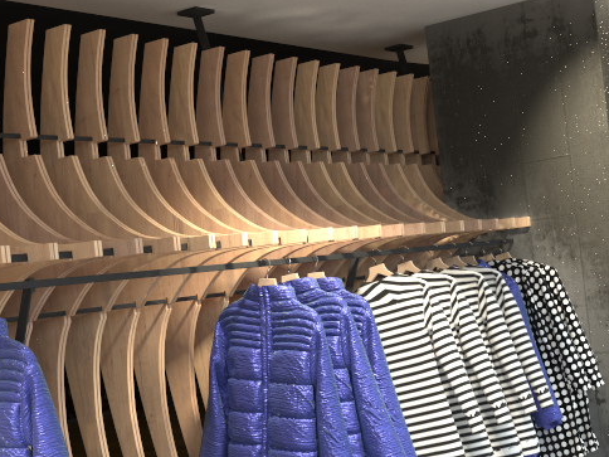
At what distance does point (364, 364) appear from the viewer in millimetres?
4588

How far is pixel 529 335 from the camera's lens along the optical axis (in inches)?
226

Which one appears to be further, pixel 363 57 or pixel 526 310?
pixel 363 57

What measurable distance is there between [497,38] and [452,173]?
837 mm

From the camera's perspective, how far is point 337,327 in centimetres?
463

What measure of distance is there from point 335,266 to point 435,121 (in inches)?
54.8

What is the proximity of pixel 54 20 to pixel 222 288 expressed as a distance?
2014mm

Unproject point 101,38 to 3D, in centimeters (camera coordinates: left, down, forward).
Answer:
(87, -82, 498)

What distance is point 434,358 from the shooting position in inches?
202

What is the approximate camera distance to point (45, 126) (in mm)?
4921

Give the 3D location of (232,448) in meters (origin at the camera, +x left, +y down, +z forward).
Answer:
(0.31, 0.94, 4.79)

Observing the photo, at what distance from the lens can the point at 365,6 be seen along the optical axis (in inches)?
241

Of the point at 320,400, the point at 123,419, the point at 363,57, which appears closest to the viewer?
the point at 320,400

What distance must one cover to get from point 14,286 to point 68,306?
80 centimetres

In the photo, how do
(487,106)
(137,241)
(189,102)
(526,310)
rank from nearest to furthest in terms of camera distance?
(137,241), (189,102), (526,310), (487,106)

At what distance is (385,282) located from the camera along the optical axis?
208 inches

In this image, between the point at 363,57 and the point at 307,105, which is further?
the point at 363,57

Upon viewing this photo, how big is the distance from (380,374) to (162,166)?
56.4 inches

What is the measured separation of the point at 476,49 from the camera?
6524 millimetres

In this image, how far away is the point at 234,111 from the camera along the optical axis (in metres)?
5.72

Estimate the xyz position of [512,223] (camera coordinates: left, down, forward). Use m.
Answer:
(-1.16, -0.03, 6.16)

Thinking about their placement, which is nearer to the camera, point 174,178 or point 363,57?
point 174,178

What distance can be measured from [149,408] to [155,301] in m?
0.52
